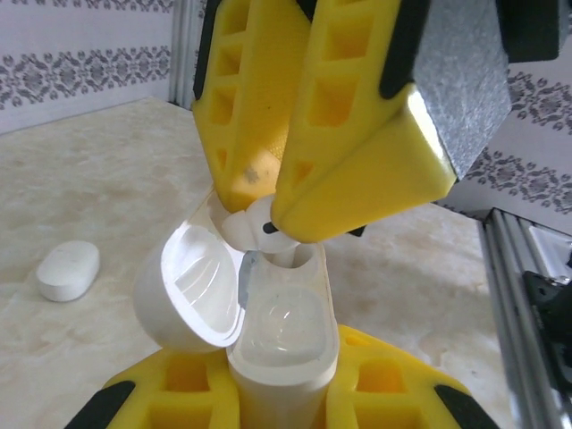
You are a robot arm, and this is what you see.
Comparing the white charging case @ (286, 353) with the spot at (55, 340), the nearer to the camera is the white charging case @ (286, 353).
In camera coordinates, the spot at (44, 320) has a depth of 28.5 centimetres.
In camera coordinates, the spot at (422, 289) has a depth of 42.9 centimetres.
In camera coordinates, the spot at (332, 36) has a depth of 7.0 centimetres.
